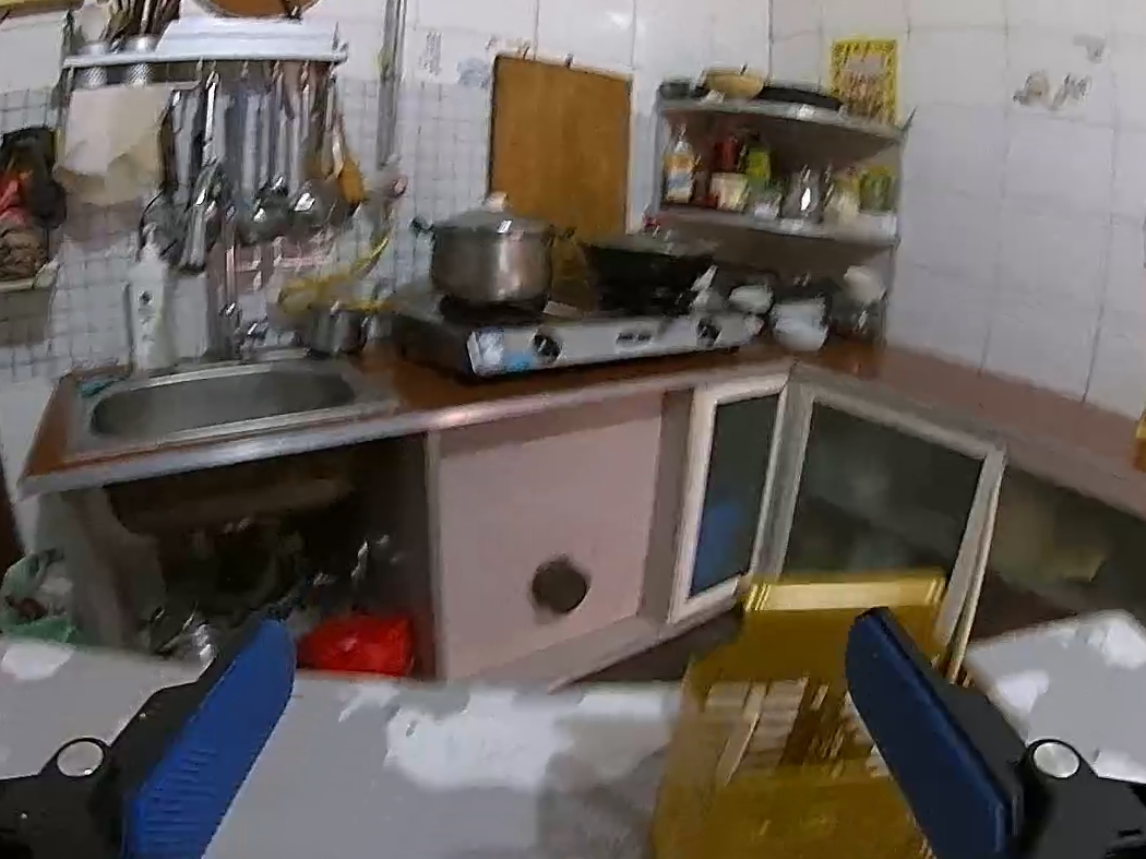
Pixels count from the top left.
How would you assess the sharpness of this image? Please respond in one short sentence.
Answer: The image is somewhat blurry, and fine details are smeared.
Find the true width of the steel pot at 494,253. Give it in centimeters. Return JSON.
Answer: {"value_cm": 22.7}
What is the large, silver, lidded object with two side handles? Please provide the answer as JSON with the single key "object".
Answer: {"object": "cooking pot"}
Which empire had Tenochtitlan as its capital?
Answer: The Aztec Empire
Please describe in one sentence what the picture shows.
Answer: The picture shows a tiled kitchen with a sink, a stove, hanging utensils and corner shelves, viewed across a worn grey surface between two blue gripper fingers.
